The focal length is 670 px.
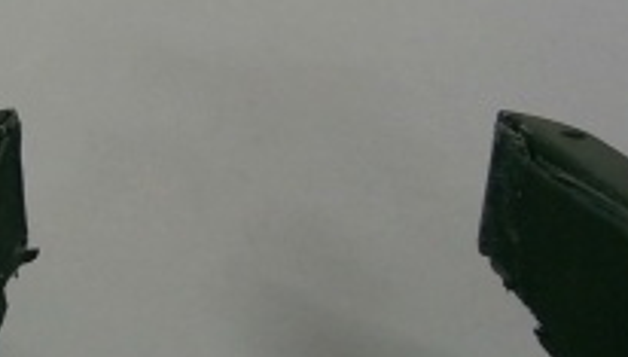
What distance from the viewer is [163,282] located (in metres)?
0.15

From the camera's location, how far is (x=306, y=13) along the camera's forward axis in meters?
0.19

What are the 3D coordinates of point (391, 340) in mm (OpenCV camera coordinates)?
(15, 33, 144)

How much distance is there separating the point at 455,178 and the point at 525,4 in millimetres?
65

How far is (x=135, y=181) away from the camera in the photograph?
0.16 m

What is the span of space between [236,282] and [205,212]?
1.9 cm

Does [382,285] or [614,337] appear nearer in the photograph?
[614,337]

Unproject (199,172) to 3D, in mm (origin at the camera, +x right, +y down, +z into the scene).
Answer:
(-29, -1, 163)

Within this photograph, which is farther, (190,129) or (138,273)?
(190,129)

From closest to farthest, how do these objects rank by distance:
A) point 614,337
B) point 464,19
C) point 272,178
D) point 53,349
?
point 614,337, point 53,349, point 272,178, point 464,19

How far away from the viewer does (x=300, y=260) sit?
15.2 cm

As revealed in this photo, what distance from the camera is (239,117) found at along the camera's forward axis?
0.568 feet

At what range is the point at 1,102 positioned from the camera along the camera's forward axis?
0.17 meters

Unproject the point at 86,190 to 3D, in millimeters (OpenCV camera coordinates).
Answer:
(-56, 3, 159)

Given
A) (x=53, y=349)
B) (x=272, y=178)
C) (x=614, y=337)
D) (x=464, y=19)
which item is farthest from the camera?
(x=464, y=19)

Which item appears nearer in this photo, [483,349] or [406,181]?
[483,349]

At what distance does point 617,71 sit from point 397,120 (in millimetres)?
59

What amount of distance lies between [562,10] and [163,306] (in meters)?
0.14

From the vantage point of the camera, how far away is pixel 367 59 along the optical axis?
185 millimetres

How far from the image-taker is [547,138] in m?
0.09

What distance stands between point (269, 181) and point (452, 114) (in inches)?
1.98

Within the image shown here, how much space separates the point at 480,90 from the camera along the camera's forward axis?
180 millimetres

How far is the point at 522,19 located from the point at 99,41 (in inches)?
4.77
